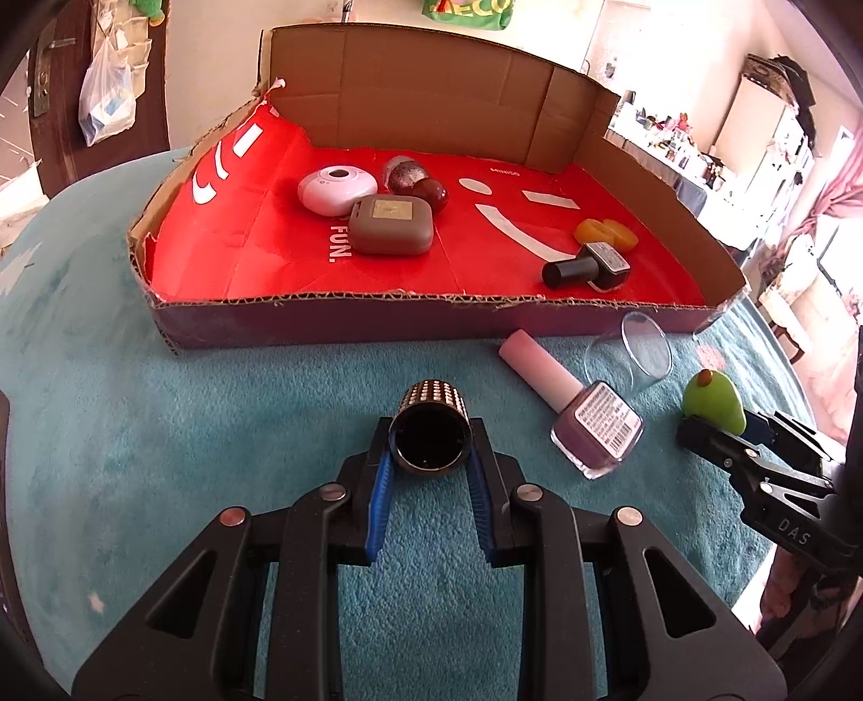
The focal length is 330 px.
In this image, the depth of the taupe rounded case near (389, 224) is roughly 174 millimeters.
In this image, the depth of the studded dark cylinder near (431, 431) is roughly 107 millimeters.
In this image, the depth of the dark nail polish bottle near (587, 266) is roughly 197 millimeters.
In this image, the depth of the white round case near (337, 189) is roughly 188 millimeters.
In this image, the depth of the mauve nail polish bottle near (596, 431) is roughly 120 millimeters.
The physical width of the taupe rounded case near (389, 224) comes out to 48 millimeters.
